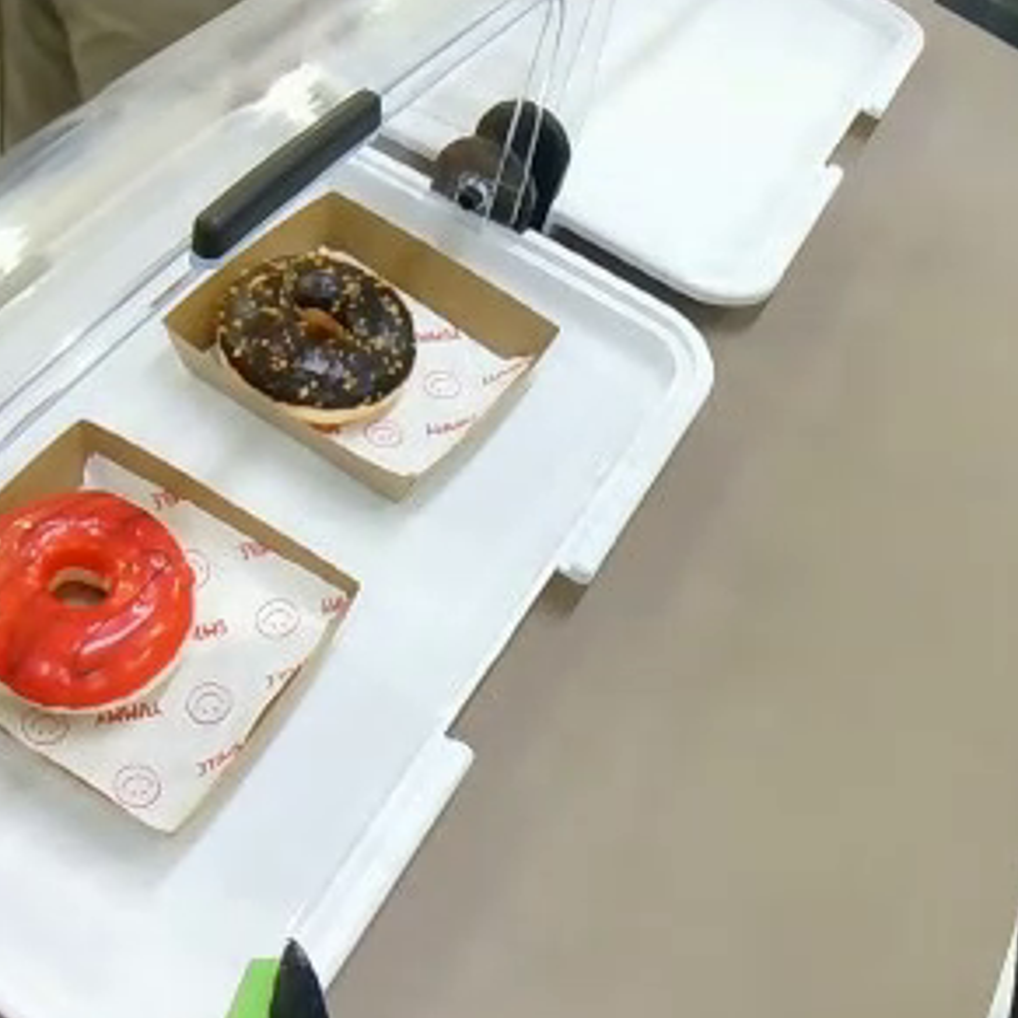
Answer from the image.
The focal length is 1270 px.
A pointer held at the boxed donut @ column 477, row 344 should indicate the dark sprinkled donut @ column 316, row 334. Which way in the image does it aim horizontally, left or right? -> Left.
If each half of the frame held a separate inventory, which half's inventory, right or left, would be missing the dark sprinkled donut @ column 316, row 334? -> Right.
